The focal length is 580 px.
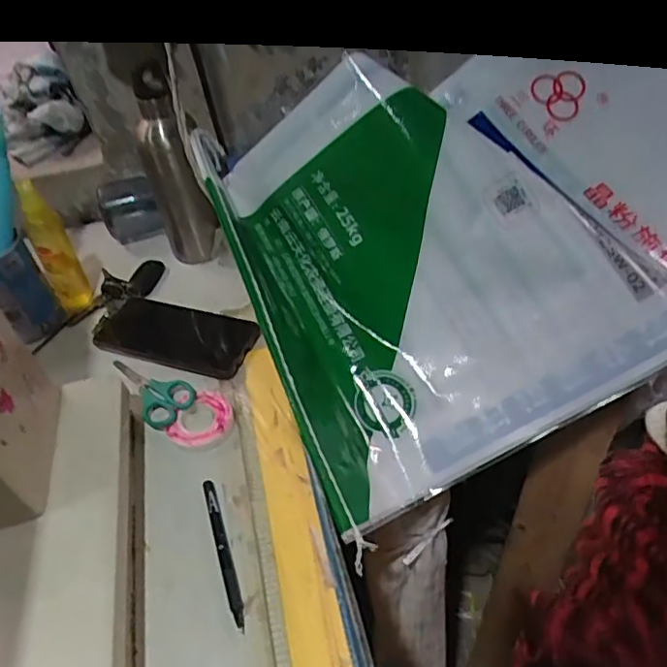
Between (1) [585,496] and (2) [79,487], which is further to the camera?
(1) [585,496]

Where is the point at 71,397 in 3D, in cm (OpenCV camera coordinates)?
(-23.0, 5.6, 51.2)

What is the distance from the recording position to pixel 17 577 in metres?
0.40

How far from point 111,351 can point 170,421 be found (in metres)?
0.14

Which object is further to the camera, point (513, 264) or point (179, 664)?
point (513, 264)

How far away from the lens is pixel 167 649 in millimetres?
407

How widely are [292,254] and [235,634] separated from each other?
408 mm

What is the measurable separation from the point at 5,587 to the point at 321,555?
8.62 inches

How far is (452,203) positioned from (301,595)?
1.245 feet

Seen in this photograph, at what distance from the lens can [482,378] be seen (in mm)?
609

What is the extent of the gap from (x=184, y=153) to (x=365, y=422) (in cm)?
34.5

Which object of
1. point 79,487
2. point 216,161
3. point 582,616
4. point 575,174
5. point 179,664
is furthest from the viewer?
point 575,174

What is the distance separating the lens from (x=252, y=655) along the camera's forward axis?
401mm

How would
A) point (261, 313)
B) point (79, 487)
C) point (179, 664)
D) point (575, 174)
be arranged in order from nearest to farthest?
point (179, 664) → point (79, 487) → point (261, 313) → point (575, 174)

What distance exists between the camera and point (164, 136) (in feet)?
2.04

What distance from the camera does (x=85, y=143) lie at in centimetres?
80.1

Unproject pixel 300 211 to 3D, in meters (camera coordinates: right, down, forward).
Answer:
(-0.038, -0.137, 0.658)

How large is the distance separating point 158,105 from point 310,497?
422 mm

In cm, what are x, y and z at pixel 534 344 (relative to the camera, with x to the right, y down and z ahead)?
(20.4, 1.1, 59.3)

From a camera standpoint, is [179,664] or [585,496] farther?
[585,496]

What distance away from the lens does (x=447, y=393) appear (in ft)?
2.00

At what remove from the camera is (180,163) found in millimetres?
634

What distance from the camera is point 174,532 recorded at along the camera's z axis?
46.8cm
